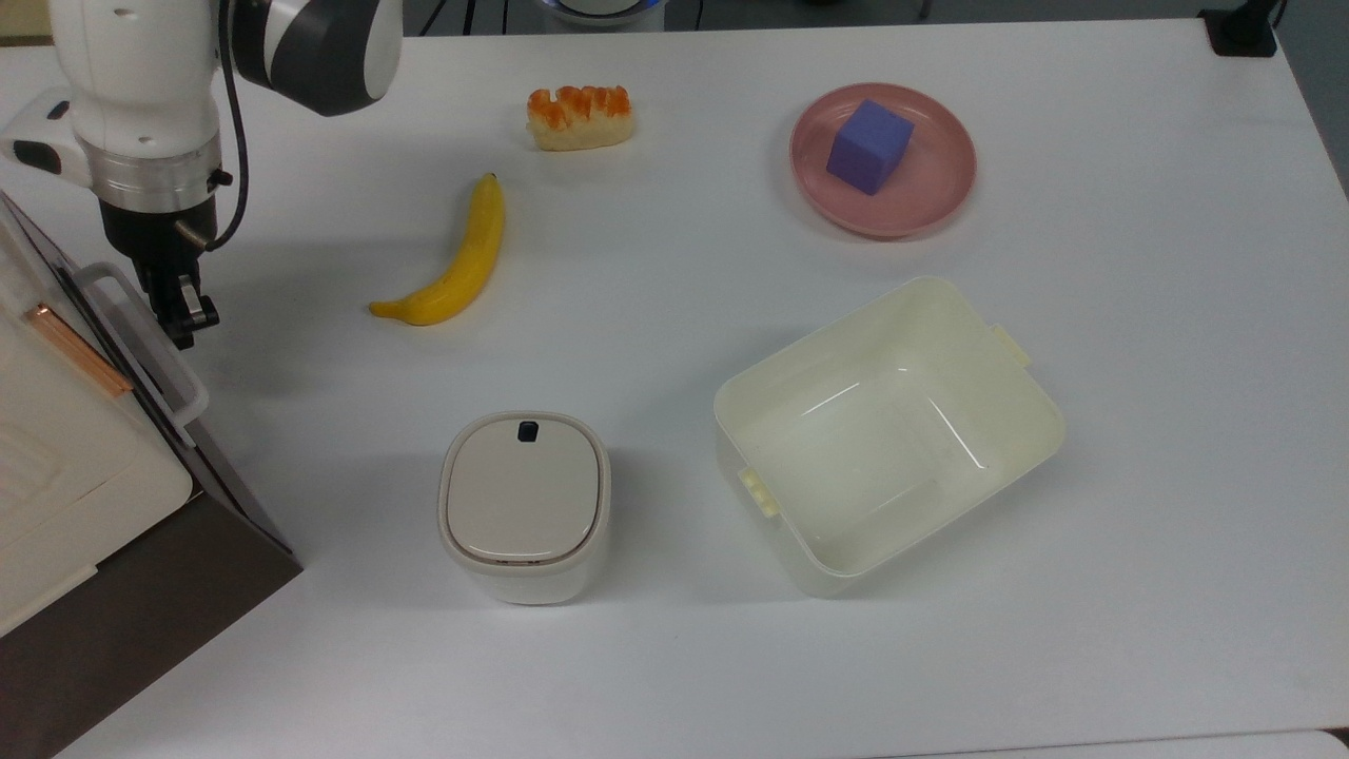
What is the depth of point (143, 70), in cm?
55.0
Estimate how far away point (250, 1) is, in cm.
59.8
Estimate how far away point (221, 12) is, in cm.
60.1
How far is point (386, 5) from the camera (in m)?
0.625
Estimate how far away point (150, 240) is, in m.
0.655
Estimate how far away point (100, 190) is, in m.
0.618
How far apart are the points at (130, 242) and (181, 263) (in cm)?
3.5
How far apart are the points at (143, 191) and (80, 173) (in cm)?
4.0
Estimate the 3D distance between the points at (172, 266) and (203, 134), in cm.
11.5
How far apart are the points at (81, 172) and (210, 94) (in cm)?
9.8
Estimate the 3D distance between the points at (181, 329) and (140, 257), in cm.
6.4
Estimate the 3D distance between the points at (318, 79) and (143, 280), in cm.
24.3
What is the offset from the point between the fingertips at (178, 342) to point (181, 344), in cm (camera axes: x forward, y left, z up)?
-1.3, -1.0, -0.2
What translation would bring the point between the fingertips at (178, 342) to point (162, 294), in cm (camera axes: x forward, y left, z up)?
-5.9, -1.9, 3.5
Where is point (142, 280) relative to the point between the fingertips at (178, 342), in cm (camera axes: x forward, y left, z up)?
-6.1, -0.4, 4.5
